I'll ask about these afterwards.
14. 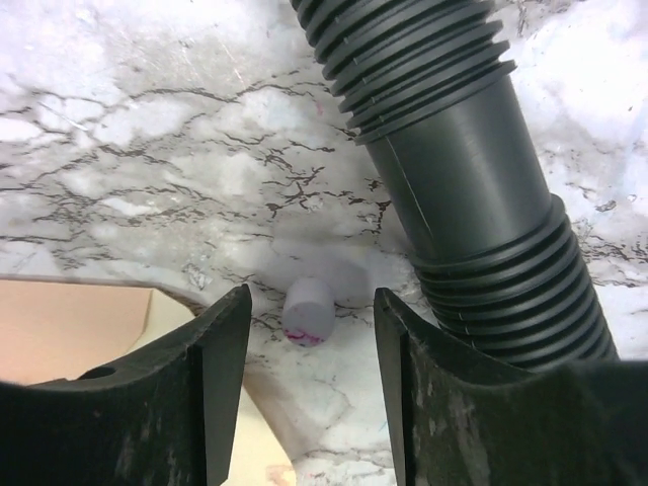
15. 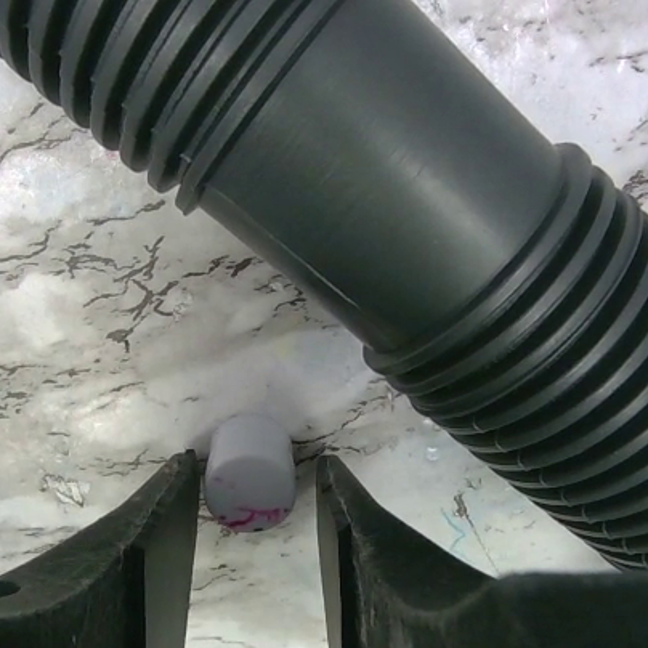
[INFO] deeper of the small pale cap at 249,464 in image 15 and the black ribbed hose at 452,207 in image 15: The small pale cap
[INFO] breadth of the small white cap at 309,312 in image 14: 0.019m
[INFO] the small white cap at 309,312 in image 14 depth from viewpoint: 0.144m
